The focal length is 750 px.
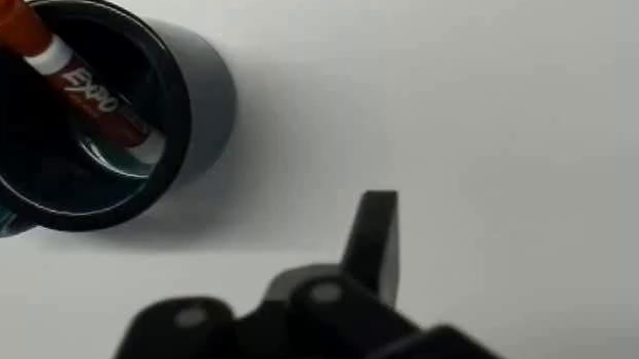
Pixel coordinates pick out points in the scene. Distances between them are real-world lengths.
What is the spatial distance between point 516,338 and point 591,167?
107 millimetres

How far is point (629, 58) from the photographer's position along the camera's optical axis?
15.52 inches

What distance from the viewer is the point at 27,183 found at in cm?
36.9

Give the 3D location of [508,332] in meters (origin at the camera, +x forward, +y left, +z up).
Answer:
(0.426, -0.108, -0.089)

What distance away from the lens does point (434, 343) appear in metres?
0.096

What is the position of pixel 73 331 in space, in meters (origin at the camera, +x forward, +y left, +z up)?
(0.466, 0.136, -0.086)

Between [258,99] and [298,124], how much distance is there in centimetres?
2.6

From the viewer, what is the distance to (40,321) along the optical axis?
46.8 centimetres

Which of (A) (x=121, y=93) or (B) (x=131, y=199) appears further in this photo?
(A) (x=121, y=93)

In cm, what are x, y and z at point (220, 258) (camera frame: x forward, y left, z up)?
(44.7, 5.4, -4.4)

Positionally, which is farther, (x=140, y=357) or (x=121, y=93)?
(x=121, y=93)

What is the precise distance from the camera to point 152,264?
1.487 ft

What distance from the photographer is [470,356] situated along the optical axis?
0.304 feet

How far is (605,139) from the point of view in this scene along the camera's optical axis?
1.320 feet

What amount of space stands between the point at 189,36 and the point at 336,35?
7.7cm

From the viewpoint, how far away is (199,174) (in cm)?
40.7

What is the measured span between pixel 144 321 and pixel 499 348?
0.347 meters

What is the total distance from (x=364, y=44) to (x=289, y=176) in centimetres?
8.6

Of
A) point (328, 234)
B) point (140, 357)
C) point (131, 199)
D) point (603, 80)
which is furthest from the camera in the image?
point (328, 234)

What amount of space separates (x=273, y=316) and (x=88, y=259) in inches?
14.16

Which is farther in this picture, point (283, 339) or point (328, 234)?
point (328, 234)

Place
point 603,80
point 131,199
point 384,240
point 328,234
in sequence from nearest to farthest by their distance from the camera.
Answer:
1. point 384,240
2. point 131,199
3. point 603,80
4. point 328,234

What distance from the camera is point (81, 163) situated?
419 millimetres
